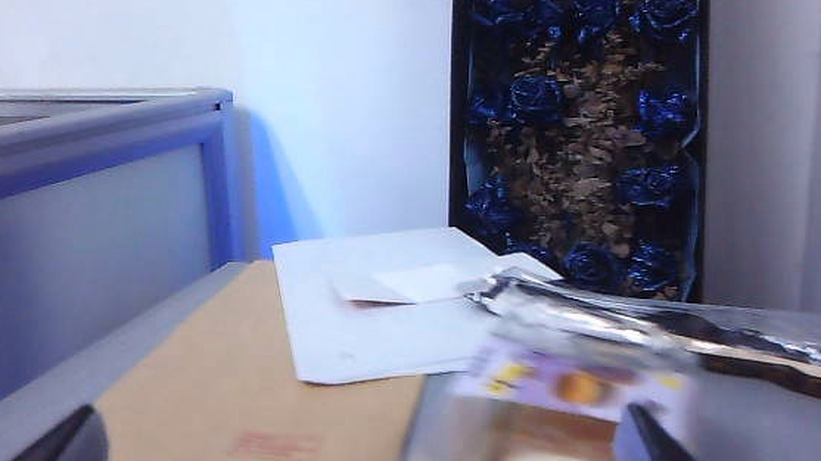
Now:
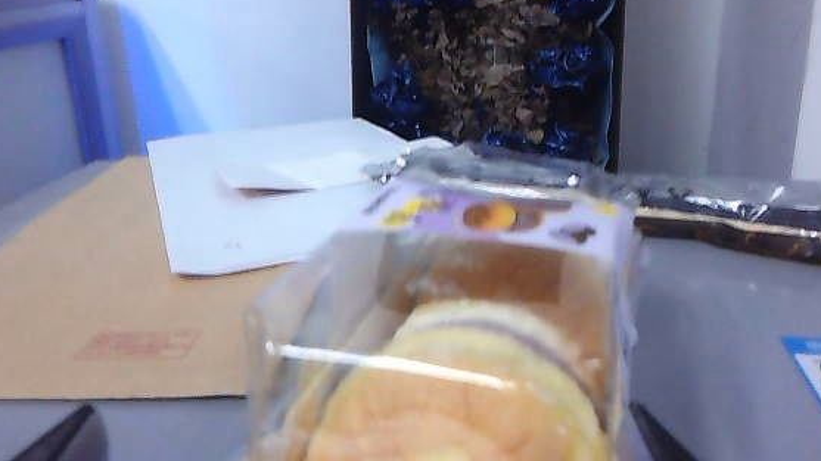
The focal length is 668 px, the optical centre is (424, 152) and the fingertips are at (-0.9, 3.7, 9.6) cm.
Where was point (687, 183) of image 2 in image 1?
[760, 321]
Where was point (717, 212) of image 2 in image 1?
[785, 354]
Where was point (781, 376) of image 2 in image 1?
out of view
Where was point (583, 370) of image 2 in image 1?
out of view
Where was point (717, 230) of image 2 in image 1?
[785, 373]
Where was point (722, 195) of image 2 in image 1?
[793, 335]
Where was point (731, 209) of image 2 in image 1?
[800, 352]
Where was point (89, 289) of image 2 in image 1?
[232, 390]
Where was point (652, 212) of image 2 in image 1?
[724, 351]
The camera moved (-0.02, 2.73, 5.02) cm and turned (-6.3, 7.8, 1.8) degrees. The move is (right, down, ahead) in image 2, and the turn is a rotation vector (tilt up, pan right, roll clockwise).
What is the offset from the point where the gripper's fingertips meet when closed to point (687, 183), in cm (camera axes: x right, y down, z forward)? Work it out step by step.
Same point in image 1: (760, 321)
Lens distortion: small
With the camera's turn undone = (760, 321) rotated by (6.3, -7.8, -1.8) degrees = (651, 229)
Shift in y = 229 - 183 = 46 px
Pixels from centre = 229 - 152 = 77 px
Depth = (focal length × move down - pixels from centre × move ahead) / shift = (668 × 2.73 - 77 × 5.02) / 46 = (1823.64 - 386.54) / 46 = 1437.1 / 46 = 31.2 cm
Right of the camera = (x - centre x) × depth / focal length = (687 - 424) × 31.2 / 668 = 12.3 cm
Down from the camera = (y - centre y) × depth / focal length = (183 - 152) × 31.2 / 668 = 1.4 cm
Offset = (right, down, depth) - fingertips = (12.3, 1.4, 31.2) - (-0.9, 3.7, 9.6) = (13.2, -2.3, 21.6) cm
Between the fingers? no
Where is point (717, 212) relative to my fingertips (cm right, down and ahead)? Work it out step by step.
Same point in image 1: (785, 354)
Lens distortion: small
With the camera's turn undone = (785, 354) rotated by (6.3, -7.8, -1.8) degrees = (672, 257)
Shift in x = 672 - 717 = -45 px
Pixels from centre = 672 - 424 = 248 px
Depth = (focal length × move right - pixels from centre × move ahead) / shift = (668 × (-0.02) - 248 × 5.02) / (-45) = (-13.36 - 1244.96) / (-45) = -1258.32 / (-45) = 28.0 cm
Right of the camera = (x - centre x) × depth / focal length = (717 - 424) × 28.0 / 668 = 12.3 cm
Down from the camera = (y - centre y) × depth / focal length = (212 - 152) × 28.0 / 668 = 2.5 cm
Offset = (right, down, depth) - fingertips = (12.3, 2.5, 28.0) - (-0.9, 3.7, 9.6) = (13.2, -1.2, 18.4) cm
Between the fingers? no
